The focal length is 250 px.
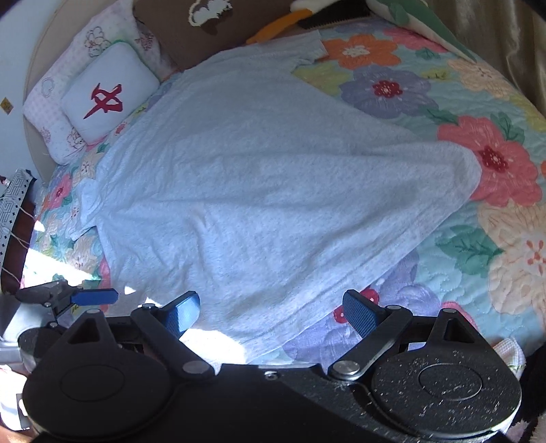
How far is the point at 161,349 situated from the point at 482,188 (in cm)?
33.1

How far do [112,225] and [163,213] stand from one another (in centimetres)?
13.6

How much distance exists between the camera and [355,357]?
6.1cm

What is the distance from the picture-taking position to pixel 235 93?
462mm

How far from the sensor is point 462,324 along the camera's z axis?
0.069m

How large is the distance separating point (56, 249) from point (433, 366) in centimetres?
77.1

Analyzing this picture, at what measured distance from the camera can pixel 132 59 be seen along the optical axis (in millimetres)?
526

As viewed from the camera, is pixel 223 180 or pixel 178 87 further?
pixel 178 87

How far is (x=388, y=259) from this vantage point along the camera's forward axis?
0.746ft

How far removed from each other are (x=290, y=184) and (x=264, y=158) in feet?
0.220

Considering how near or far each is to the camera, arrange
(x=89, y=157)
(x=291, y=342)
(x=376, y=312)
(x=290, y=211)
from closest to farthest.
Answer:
(x=376, y=312), (x=291, y=342), (x=290, y=211), (x=89, y=157)

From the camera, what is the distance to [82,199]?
505 millimetres

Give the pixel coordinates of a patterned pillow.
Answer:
(55, 112)

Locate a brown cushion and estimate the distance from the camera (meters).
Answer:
[205,30], 0.480 meters

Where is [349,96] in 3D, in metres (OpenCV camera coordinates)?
(0.128, -0.229, 0.354)

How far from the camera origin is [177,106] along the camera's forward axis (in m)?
0.519

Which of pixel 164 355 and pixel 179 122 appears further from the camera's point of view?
pixel 179 122

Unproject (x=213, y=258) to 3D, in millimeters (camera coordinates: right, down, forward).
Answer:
(-69, 26, 302)

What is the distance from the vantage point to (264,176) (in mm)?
330
